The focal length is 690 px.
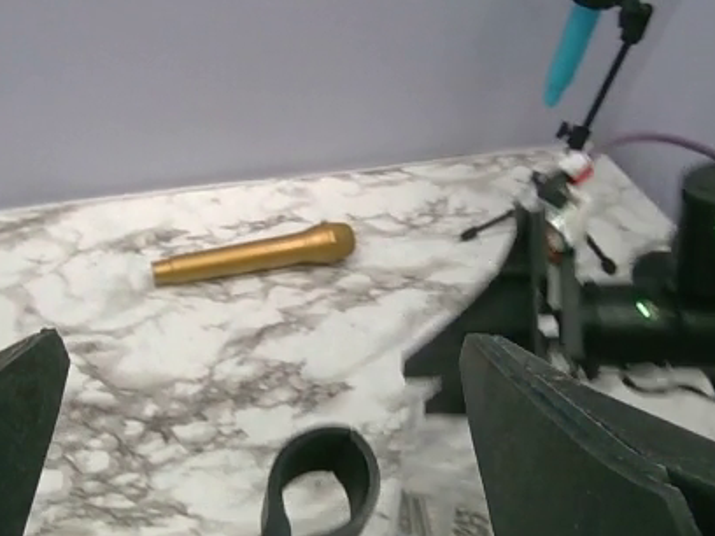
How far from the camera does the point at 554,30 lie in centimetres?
92.9

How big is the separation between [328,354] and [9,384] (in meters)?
0.614

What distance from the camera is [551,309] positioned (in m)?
0.424

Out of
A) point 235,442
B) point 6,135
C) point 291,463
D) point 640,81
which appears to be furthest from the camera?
point 640,81

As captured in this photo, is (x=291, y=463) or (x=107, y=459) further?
(x=107, y=459)

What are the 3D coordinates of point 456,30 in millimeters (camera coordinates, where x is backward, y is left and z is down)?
(-864, -122, -295)

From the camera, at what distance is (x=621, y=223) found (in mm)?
981

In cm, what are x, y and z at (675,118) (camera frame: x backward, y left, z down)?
(-102.3, -45.5, -21.5)

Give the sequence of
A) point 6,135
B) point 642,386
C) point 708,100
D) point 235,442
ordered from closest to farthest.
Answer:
point 235,442, point 6,135, point 642,386, point 708,100

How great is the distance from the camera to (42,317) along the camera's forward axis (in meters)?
0.684

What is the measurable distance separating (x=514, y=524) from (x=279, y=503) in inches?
6.30

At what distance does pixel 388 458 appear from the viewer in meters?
0.654

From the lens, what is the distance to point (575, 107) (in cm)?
106.0

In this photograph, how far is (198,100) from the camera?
788 millimetres

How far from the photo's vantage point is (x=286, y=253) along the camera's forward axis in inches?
30.53

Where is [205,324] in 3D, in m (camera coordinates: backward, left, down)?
(-0.721, 0.162, 0.061)

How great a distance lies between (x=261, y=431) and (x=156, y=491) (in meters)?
0.111

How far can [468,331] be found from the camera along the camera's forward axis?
41.3 cm

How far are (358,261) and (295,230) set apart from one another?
0.089 m

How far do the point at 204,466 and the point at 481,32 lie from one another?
623 mm

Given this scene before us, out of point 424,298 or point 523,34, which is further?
point 523,34

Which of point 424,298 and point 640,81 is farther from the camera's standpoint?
point 640,81

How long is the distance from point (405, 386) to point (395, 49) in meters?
0.412
